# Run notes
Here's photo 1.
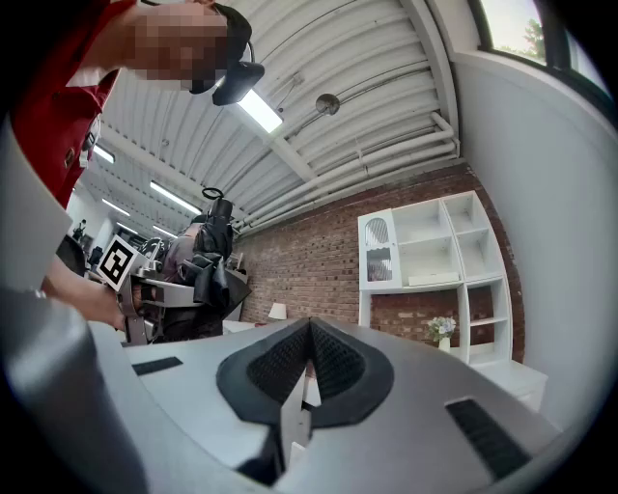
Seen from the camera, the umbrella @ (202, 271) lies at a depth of 17cm.
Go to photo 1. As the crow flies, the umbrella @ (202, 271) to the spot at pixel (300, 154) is 218cm.
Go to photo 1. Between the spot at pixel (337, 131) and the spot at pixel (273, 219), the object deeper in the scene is the spot at pixel (273, 219).
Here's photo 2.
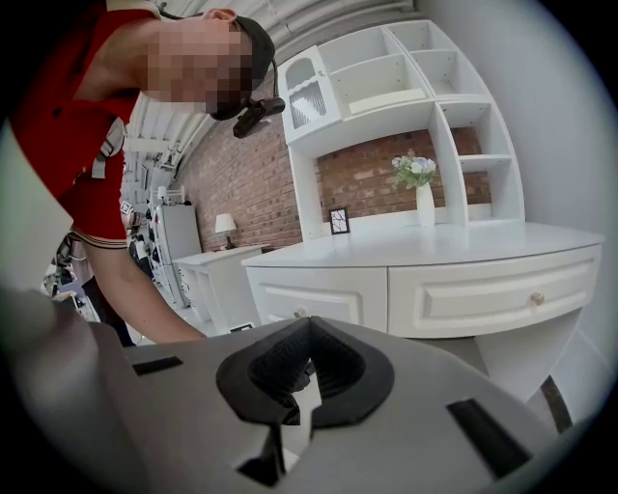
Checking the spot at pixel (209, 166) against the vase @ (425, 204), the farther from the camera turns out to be the spot at pixel (209, 166).
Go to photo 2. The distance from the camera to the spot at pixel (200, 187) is 196cm.
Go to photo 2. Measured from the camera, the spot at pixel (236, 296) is 99cm away.
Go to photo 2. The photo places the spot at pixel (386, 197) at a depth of 79cm.
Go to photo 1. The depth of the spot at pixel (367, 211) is 170cm.
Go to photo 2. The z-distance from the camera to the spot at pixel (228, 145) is 144cm.
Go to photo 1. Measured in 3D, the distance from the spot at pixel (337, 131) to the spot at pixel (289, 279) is 208cm.
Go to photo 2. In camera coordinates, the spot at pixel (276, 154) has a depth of 113cm.
